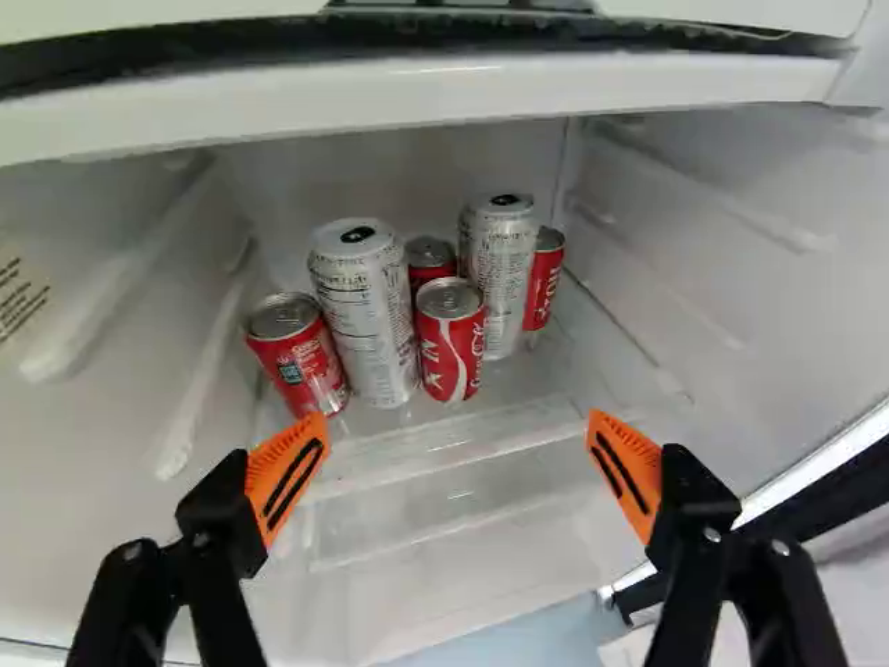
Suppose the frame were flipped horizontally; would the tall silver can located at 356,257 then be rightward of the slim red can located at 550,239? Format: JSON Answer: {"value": "yes"}
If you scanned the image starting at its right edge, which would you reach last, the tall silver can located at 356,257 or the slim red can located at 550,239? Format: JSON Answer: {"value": "the tall silver can"}
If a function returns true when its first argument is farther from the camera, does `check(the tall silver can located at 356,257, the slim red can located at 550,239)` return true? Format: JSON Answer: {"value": "no"}
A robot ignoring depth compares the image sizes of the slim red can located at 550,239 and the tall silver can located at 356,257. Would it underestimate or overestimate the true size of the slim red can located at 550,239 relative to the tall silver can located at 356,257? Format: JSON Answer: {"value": "underestimate"}
